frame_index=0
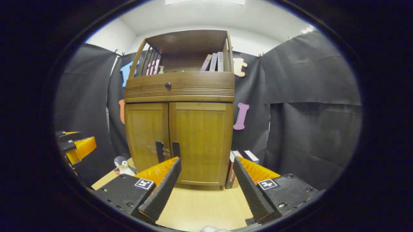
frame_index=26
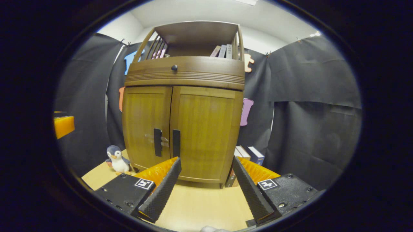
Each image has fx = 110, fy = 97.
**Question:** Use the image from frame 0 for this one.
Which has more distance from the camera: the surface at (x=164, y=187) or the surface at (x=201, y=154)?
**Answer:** the surface at (x=201, y=154)

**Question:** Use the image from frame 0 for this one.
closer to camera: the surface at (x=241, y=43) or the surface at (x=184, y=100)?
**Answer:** the surface at (x=184, y=100)

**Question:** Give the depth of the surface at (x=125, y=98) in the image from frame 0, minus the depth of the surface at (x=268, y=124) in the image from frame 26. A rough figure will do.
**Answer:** -0.60 meters

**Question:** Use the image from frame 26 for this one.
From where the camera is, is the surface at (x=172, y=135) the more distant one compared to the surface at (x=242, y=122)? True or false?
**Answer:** false

